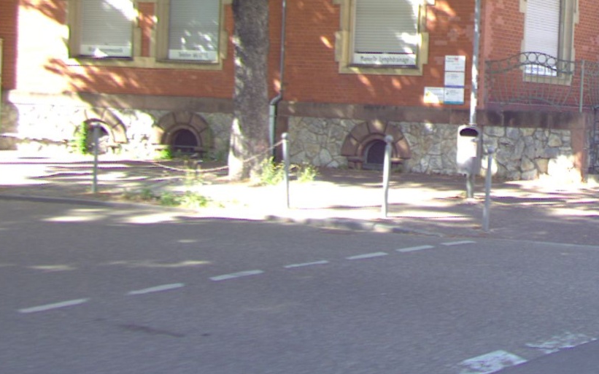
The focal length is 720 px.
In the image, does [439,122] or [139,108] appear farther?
[139,108]

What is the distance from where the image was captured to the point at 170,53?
16.8m

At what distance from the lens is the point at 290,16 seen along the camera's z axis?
15.3 m

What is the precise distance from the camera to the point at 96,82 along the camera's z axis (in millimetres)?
17018

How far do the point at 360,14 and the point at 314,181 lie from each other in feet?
15.1

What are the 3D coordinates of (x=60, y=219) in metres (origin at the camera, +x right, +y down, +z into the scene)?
(-2.67, 0.34, 9.04)

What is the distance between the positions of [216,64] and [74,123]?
3.43 m

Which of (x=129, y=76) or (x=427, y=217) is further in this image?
(x=129, y=76)

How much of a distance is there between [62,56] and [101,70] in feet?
3.04

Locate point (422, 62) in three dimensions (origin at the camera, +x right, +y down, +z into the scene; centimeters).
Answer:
(246, -239, 1424)

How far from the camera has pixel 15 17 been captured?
17310 millimetres

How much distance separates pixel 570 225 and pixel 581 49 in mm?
7893

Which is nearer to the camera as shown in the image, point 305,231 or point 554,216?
point 305,231

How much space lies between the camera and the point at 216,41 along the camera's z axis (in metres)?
16.4

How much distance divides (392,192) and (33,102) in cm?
971

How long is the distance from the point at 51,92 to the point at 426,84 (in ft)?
27.7

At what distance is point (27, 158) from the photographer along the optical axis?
15.3m

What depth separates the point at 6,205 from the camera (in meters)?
10.1

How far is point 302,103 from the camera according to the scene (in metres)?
15.4

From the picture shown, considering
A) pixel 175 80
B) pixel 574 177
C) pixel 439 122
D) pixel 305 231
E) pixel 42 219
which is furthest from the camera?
pixel 175 80

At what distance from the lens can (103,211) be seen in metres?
9.74

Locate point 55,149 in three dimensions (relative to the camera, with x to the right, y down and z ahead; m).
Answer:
(-5.24, -0.85, 17.27)

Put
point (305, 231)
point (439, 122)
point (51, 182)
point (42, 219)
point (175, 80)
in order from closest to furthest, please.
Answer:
point (305, 231) < point (42, 219) < point (51, 182) < point (439, 122) < point (175, 80)
